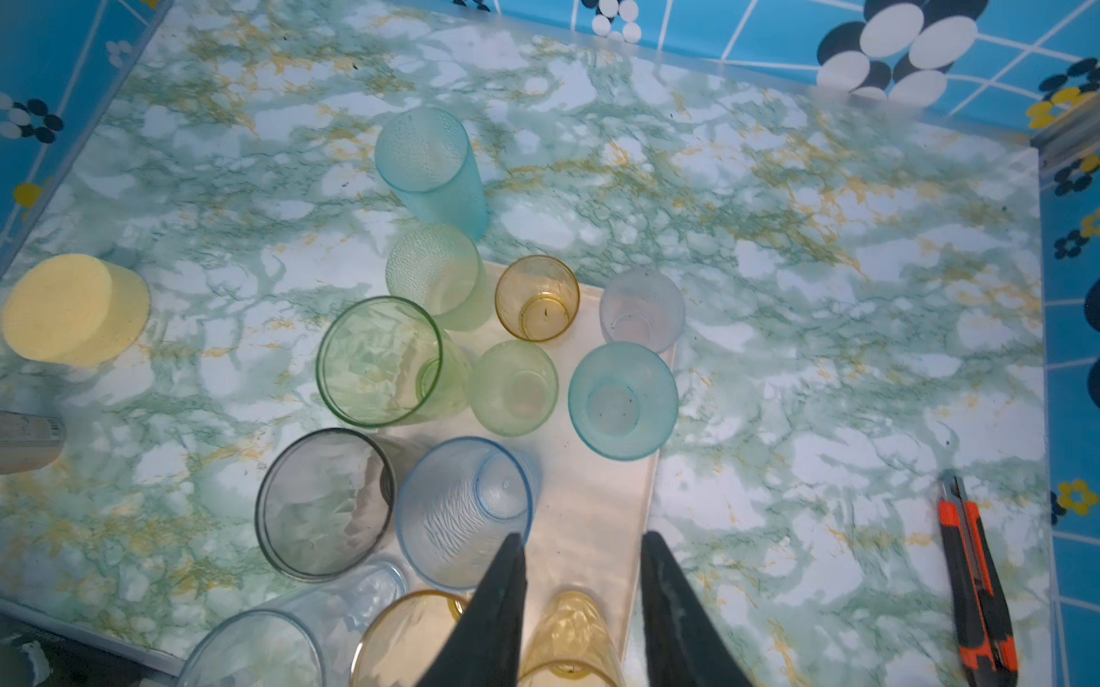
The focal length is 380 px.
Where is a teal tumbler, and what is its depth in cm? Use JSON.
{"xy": [425, 163], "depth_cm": 32.8}
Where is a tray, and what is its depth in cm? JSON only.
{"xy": [582, 547], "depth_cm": 35.7}
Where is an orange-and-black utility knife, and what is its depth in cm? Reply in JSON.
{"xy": [983, 623], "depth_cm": 33.1}
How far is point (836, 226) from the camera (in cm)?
43.5
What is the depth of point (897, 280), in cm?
42.0
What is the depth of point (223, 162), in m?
0.45
